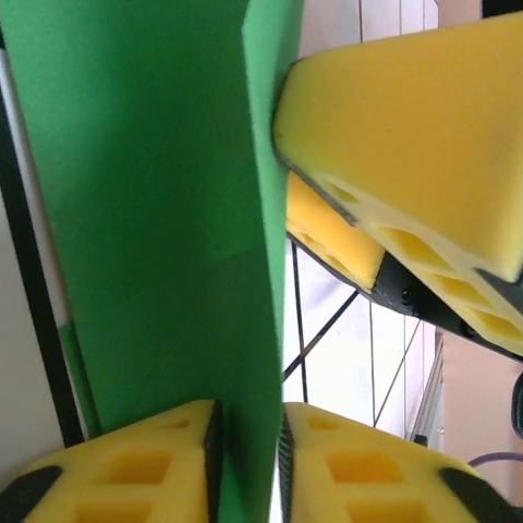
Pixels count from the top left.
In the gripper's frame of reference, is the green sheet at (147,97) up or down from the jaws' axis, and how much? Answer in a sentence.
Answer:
The TCP, moving up or down in the tool frame to center on the green sheet at (147,97), needs to go 6.5 centimeters up.
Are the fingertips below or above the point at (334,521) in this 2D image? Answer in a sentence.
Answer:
The fingertips appear above the point at (334,521) in the 2D image.
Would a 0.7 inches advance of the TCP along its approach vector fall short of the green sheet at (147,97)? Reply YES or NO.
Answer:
NO
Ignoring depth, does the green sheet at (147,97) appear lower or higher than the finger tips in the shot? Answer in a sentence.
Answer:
In the shot, the green sheet at (147,97) appears higher than the finger tips.
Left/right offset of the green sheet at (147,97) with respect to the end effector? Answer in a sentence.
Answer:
The lateral shift required before the jaws line up with the green sheet at (147,97) is 1.7 centimeters to the left.
